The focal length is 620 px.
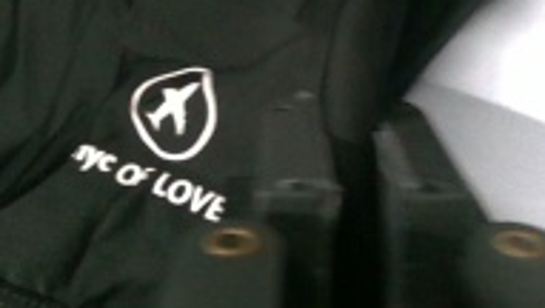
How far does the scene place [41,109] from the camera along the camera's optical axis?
0.18 meters

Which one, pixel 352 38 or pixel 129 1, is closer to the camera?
pixel 352 38

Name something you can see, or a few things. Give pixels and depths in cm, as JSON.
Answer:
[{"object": "airplane emblem", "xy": [172, 104], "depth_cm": 15.8}]

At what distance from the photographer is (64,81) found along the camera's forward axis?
0.584 feet

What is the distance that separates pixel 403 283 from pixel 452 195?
1.2 centimetres

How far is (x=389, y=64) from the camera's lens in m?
0.11

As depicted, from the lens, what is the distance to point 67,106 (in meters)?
0.18

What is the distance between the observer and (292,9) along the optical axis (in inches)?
5.69

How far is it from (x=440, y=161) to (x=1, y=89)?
15.5 cm

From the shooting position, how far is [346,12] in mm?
114

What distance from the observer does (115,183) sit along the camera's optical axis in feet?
0.53

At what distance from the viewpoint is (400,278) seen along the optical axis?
0.08 metres

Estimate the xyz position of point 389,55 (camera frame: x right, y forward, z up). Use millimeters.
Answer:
(20, 106, 17)

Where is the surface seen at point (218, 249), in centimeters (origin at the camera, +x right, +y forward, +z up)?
(-0.6, 6.8, -1.0)

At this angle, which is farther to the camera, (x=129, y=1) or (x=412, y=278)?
(x=129, y=1)

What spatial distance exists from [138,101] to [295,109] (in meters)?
0.07

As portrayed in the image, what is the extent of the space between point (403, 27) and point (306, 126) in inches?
1.30

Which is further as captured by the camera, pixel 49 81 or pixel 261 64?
pixel 49 81
